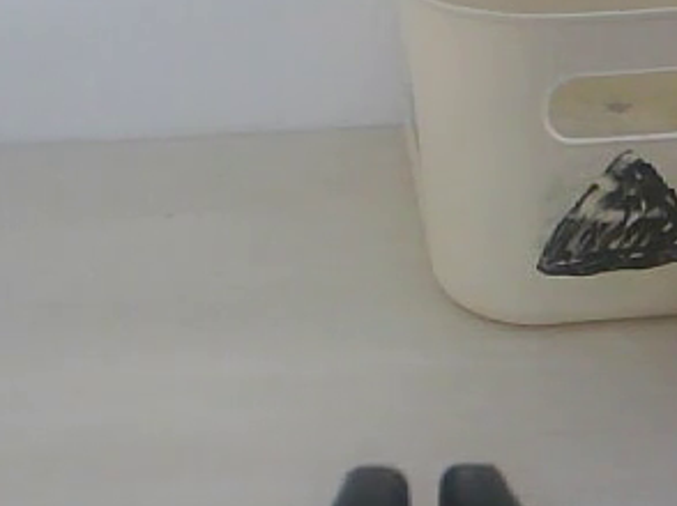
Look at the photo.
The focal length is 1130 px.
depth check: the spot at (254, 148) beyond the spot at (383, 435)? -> yes
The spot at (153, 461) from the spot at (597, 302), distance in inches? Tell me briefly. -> ~7.7 inches
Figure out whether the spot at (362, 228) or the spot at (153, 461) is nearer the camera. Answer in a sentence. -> It's the spot at (153, 461).
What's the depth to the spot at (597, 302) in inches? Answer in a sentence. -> Its depth is about 18.8 inches.
